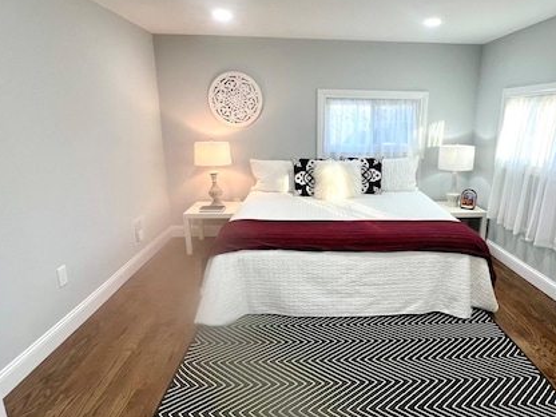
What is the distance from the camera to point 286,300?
106 inches

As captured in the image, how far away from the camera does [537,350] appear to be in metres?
2.18

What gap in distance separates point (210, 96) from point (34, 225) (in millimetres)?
2369

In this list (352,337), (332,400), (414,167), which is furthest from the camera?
(414,167)

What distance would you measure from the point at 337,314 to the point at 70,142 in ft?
7.11

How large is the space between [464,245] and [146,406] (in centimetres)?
216

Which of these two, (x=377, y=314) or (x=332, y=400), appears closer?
(x=332, y=400)

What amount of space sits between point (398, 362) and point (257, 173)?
2.52 metres

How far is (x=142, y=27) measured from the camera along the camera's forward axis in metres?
3.89

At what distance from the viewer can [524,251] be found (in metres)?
3.21

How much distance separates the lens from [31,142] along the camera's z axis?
7.90 feet

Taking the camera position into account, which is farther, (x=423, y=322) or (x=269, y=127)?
(x=269, y=127)

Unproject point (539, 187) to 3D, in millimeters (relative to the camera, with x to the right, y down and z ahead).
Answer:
(2181, -173, 2873)

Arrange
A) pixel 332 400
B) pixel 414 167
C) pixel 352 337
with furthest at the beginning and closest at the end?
pixel 414 167 → pixel 352 337 → pixel 332 400

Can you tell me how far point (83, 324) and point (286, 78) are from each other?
2975mm

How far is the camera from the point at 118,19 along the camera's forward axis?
11.3 ft

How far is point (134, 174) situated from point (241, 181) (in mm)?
1174

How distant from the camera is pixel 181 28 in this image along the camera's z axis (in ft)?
12.7

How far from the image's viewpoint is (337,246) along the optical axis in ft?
8.47

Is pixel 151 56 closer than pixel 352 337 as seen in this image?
No

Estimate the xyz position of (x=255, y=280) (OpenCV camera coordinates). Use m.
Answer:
(-0.13, 0.50, 2.69)

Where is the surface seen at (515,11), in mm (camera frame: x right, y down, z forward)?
(1806, -1497, 2671)

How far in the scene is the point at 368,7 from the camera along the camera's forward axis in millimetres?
2755
